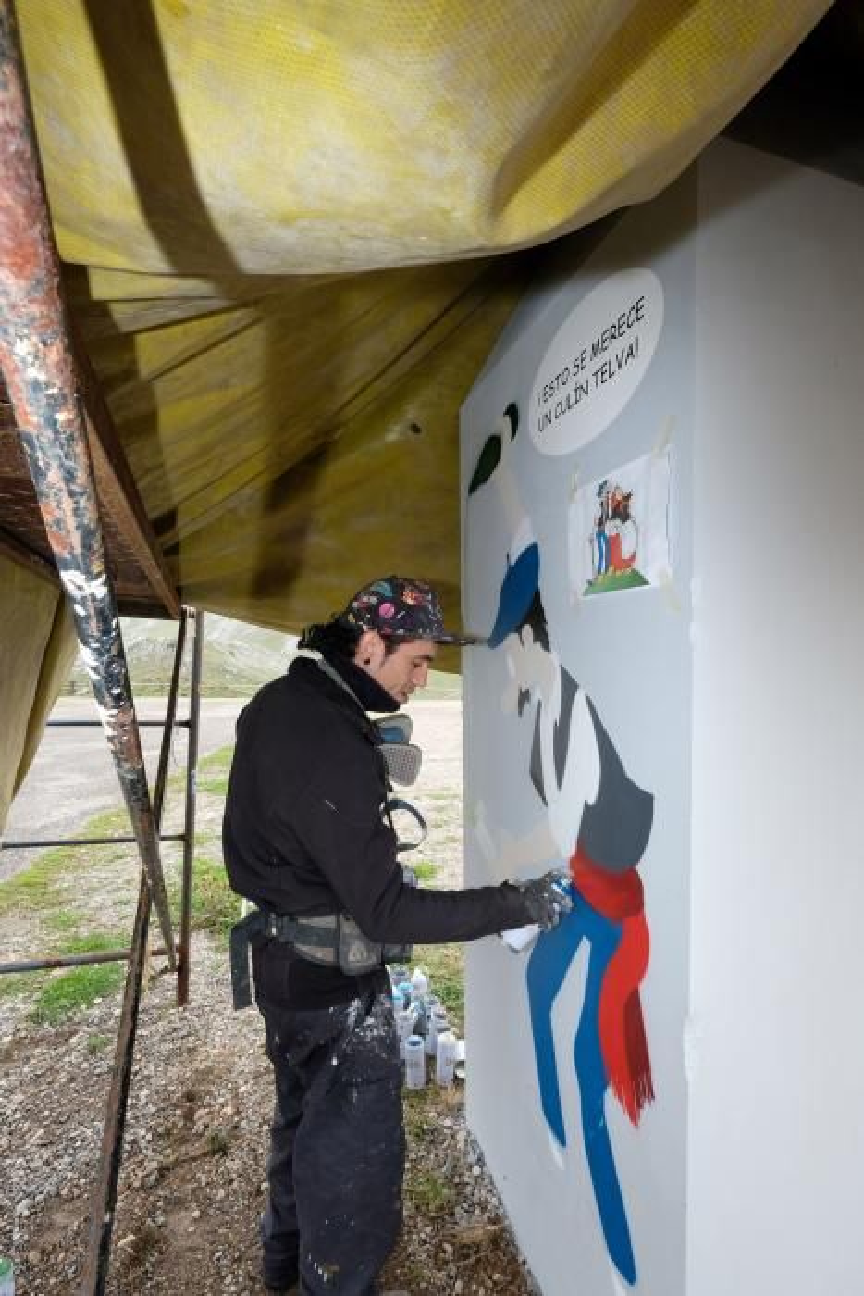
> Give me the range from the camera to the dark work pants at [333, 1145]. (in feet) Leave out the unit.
7
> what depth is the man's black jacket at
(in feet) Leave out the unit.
6
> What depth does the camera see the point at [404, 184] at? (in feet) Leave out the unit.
3
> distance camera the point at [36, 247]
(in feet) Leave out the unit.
3
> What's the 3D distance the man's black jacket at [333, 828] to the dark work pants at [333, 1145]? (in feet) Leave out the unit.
3
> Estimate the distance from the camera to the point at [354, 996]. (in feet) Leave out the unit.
7
